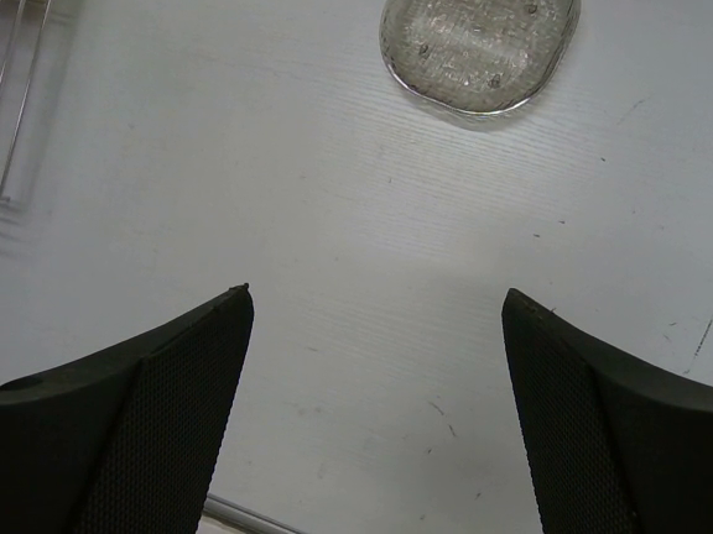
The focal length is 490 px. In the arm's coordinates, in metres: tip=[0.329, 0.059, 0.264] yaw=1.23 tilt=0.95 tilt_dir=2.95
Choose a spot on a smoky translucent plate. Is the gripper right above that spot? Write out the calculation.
Smoky translucent plate: at (479, 15)
Going straight down, the gripper lands at: (450, 279)
Offset right in the image ~ 0.023 m
Offset up in the image ~ 0.215 m
Image right, in the arm's axes = (cos(yaw), sin(yaw)) = (cos(1.23), sin(1.23)) = (0.334, 0.942)
Image up, in the arm's axes = (-sin(yaw), cos(yaw)) = (-0.942, 0.334)
Move = offset right * image right + offset up * image up = 0.023 * (0.334, 0.942) + 0.215 * (-0.942, 0.334) = (-0.195, 0.093) m
New position = tip + move = (0.329, 0.059) + (-0.195, 0.093) = (0.134, 0.152) m
Distance to move = sqrt((-0.195)**2 + 0.093**2) = 0.216 m
Lined up (within 0.02 m)? 0.216 >= 0.02, so no
